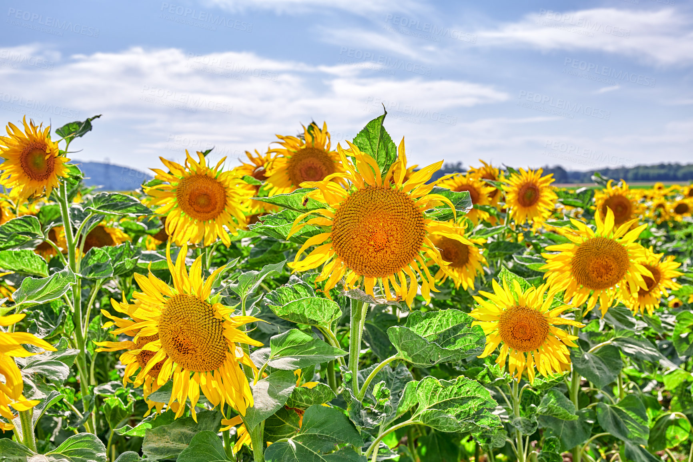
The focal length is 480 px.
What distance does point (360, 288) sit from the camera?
1397mm

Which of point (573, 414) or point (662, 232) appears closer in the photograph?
point (573, 414)

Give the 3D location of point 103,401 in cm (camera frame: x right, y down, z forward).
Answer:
(-144, 101, 283)

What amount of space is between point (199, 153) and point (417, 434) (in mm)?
2233

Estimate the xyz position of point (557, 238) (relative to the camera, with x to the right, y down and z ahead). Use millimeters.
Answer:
(1146, 40, 2590)

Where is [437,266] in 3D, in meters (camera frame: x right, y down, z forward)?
(0.52, 0.21, 2.76)

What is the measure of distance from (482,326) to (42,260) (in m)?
2.00

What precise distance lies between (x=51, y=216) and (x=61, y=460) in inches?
91.7

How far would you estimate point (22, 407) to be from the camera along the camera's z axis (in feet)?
3.76

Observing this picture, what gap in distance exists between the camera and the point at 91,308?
241cm

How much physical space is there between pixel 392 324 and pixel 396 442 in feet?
3.09

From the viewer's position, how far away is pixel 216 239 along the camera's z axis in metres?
2.82

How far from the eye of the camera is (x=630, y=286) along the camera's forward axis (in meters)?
2.33

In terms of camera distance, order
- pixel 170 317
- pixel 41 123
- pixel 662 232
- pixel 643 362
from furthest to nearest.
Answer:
pixel 662 232
pixel 643 362
pixel 41 123
pixel 170 317

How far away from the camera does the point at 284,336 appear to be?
53.7 inches

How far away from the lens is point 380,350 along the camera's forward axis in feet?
7.07

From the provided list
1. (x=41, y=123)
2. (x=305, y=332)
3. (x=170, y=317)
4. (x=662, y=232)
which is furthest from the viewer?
(x=662, y=232)

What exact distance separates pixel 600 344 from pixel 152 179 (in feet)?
8.44

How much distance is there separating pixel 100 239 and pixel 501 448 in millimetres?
3133

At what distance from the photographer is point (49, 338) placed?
228 centimetres

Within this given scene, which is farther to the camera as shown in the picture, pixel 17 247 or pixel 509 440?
pixel 17 247

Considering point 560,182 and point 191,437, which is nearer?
point 191,437

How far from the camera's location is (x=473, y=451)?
3.24m
